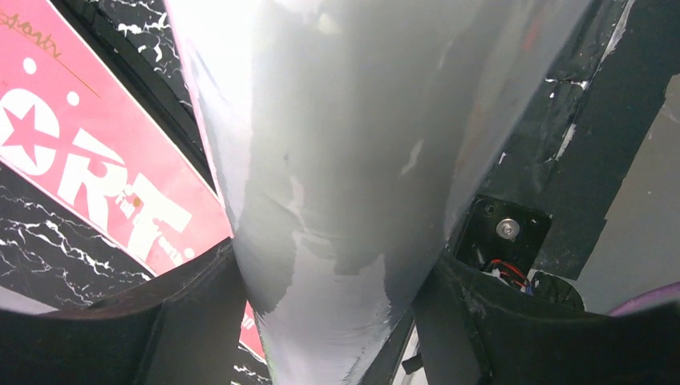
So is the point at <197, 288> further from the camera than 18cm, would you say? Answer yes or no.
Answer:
No
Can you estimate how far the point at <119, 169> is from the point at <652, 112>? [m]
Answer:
approx 0.524m
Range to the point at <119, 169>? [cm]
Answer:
Around 40.3cm.
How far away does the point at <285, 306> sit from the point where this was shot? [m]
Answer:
0.098m.
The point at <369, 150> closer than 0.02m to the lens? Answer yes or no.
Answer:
No
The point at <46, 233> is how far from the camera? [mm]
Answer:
It's 479mm away.
